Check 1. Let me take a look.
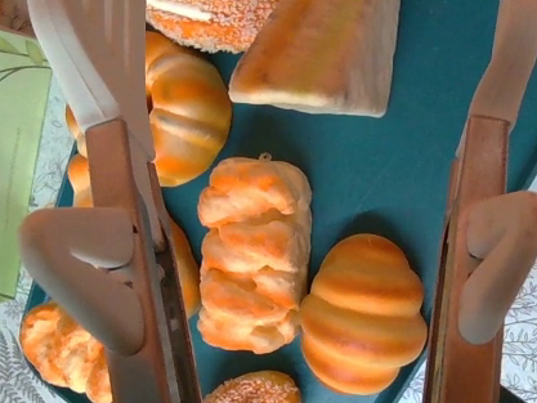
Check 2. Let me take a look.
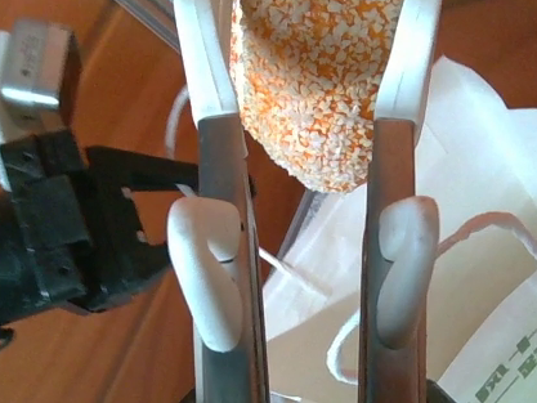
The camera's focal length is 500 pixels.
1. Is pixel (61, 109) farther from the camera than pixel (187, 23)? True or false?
True
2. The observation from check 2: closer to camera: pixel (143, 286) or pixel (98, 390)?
Pixel (143, 286)
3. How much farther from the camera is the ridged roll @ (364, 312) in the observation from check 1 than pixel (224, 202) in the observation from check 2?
16.4 centimetres
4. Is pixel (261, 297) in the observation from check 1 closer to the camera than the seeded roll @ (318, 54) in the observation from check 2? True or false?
False
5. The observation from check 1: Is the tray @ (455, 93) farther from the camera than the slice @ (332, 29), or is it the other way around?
The tray
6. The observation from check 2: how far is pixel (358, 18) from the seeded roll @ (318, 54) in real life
Approximately 1.2 centimetres
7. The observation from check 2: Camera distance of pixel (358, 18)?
Approximately 11.2 centimetres
